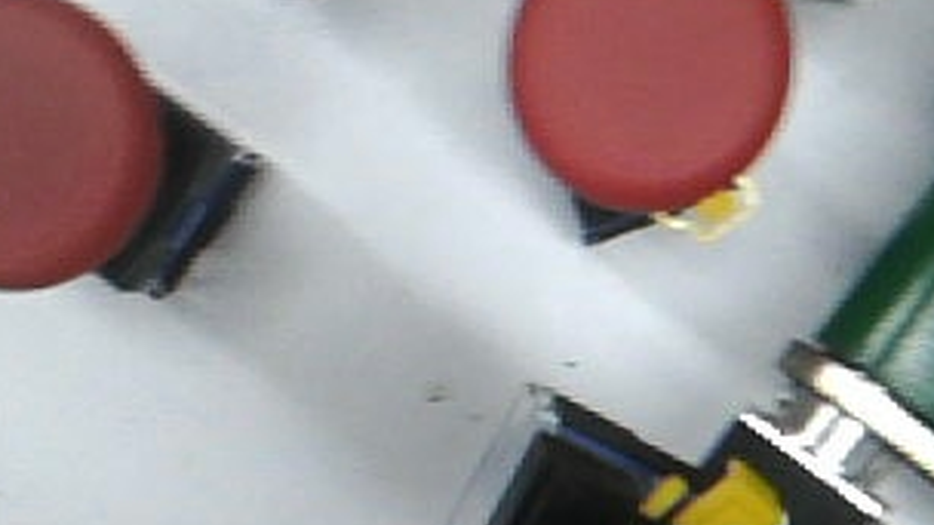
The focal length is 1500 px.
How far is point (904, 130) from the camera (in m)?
0.277
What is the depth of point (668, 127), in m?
0.200
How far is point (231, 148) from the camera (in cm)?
24.4
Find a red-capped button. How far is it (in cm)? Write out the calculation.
Pixel: (652, 35)
Endpoints: (511, 62), (788, 62)
Size in the image = 788 - 511 = 277 px
True size: about 3.6 cm
Distance = focal length * true size / size in the image = 1500 * 3.6 / 277 = 19.5 cm
